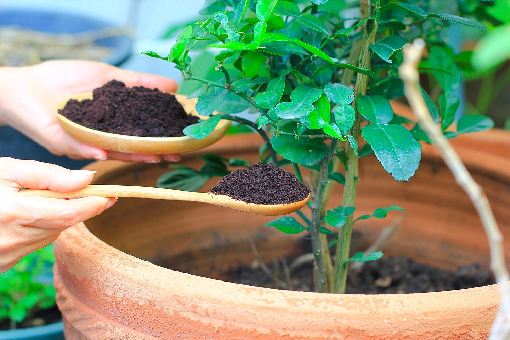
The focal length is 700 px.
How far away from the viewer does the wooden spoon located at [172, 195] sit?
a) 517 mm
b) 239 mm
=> a
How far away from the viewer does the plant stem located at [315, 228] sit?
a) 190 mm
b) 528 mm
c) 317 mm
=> b
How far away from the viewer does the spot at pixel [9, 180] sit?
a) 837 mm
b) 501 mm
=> b
